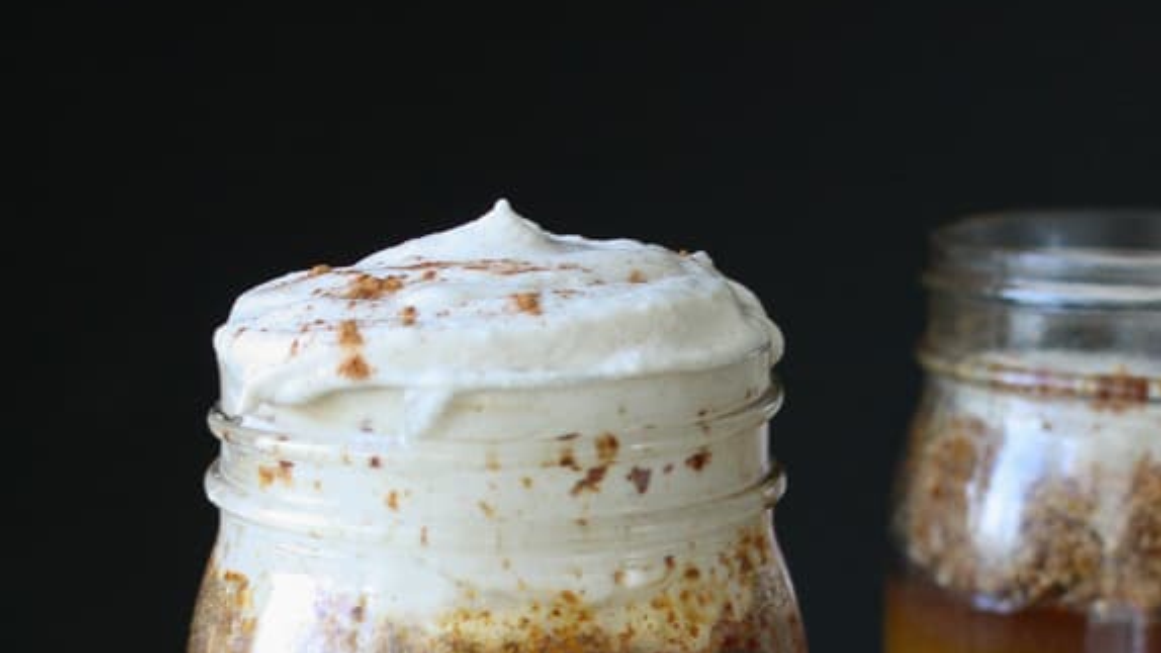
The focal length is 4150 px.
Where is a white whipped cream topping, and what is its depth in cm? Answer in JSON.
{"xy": [494, 421], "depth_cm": 50.8}
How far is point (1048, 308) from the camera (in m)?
0.623
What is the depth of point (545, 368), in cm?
50.7
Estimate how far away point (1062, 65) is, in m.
0.826
